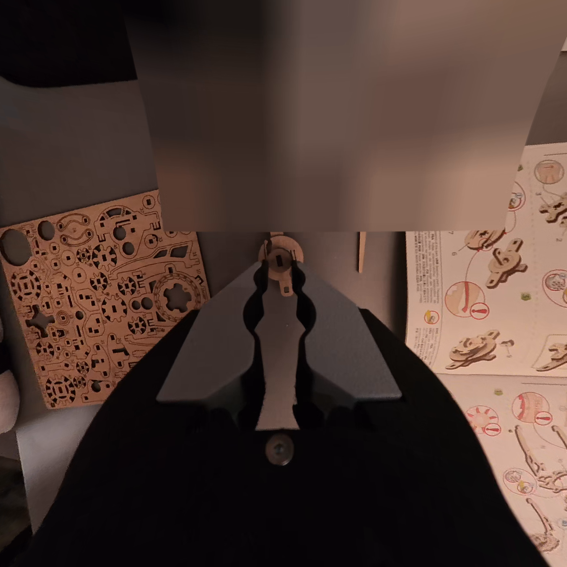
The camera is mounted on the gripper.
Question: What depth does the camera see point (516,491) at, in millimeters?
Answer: It's roughly 173 millimeters from the lens.

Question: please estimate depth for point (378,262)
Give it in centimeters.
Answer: Depth: 16.7 centimeters.

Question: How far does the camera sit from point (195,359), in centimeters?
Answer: That's 7.5 centimeters.

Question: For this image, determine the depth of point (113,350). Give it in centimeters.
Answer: That's 20.3 centimeters.

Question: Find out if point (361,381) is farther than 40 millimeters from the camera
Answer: yes

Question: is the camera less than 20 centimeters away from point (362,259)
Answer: yes

